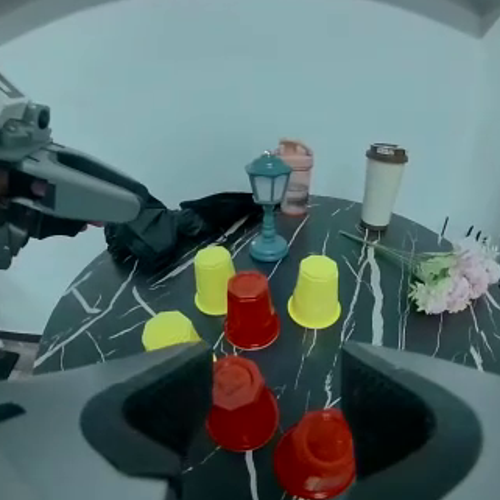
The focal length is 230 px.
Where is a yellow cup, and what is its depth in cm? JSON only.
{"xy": [313, 307], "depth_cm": 28.8}
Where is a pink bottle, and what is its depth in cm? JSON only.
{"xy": [296, 154], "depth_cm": 53.3}
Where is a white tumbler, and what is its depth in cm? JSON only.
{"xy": [387, 159], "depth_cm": 43.7}
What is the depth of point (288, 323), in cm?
30.5
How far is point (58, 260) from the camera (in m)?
0.723
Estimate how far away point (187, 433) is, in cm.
6.8
